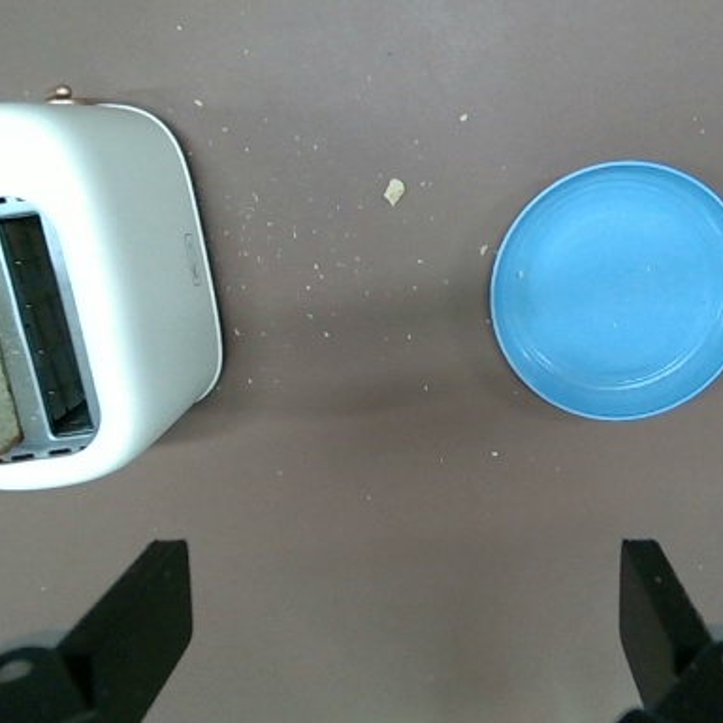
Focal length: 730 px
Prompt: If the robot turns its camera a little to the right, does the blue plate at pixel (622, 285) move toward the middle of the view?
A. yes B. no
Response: A

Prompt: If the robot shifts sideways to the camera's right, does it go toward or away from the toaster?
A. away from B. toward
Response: A

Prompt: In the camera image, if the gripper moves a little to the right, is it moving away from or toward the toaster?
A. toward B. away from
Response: B

